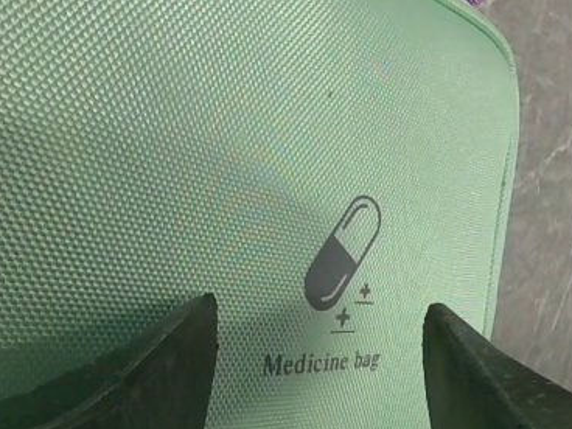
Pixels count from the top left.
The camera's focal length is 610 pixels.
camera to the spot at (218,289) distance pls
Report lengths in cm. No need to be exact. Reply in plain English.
It's roughly 16 centimetres from the lens.
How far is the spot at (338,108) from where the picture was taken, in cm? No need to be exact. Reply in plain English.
It's roughly 18 centimetres from the lens.
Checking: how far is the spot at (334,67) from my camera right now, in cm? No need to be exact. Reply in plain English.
18 centimetres from the camera.
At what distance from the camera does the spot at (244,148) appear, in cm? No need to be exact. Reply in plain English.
16 centimetres, roughly.
